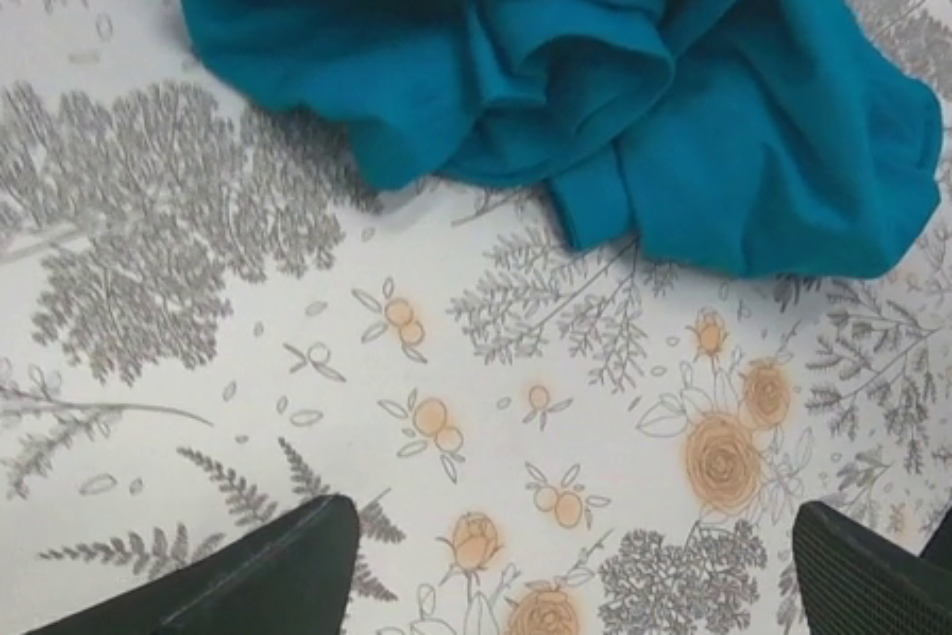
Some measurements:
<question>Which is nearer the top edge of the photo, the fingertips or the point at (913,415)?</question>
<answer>The point at (913,415).</answer>
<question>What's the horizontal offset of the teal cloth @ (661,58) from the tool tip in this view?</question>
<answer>0.029 meters to the right.</answer>
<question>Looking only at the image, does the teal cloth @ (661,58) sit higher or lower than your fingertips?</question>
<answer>Higher.</answer>
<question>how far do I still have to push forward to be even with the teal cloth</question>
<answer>0.191 meters.</answer>
